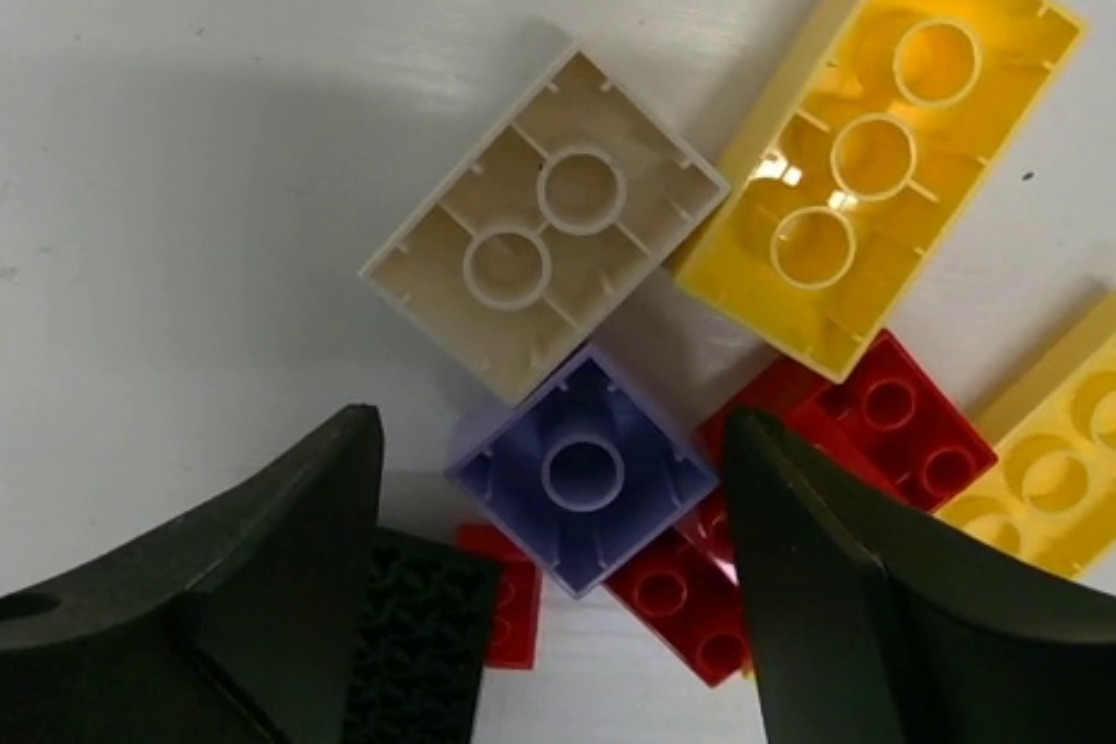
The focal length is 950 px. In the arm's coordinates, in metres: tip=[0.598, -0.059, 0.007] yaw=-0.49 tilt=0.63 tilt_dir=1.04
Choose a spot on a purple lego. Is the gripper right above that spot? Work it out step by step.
Purple lego: at (579, 474)
Spot straight below the gripper: (549, 423)
Error right in the image ≈ 0.005 m
Error up in the image ≈ -0.010 m
Image right, in the arm's axes = (cos(yaw), sin(yaw)) = (cos(-0.49), sin(-0.49)) = (0.882, -0.471)
Image up, in the arm's axes = (-sin(yaw), cos(yaw)) = (0.471, 0.882)
Move = error right · image right + error up · image up = 0.005 · (0.882, -0.471) + (-0.010) · (0.471, 0.882) = (0.000, -0.011) m
Target = tip + move = (0.598, -0.059) + (0.000, -0.011) = (0.598, -0.070) m
Length of the move = √(0.000² + (-0.011)²) = 0.011 m
Lined up (within 0.02 m)? 0.011 < 0.02, so yes
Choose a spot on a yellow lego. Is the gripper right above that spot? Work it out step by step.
Yellow lego: at (903, 85)
Spot straight below the gripper: (549, 423)
Error right in the image ≈ 0.052 m
Error up in the image ≈ 0.053 m
Image right, in the arm's axes = (cos(yaw), sin(yaw)) = (cos(-0.49), sin(-0.49)) = (0.882, -0.471)
Image up, in the arm's axes = (-sin(yaw), cos(yaw)) = (0.471, 0.882)
Move = error right · image right + error up · image up = 0.052 · (0.882, -0.471) + 0.053 · (0.471, 0.882) = (0.071, 0.022) m
Target = tip + move = (0.598, -0.059) + (0.071, 0.022) = (0.669, -0.037) m
Length of the move = √(0.071² + 0.022²) = 0.074 m
Lined up (within 0.02 m)? 0.074 ≥ 0.02, so no
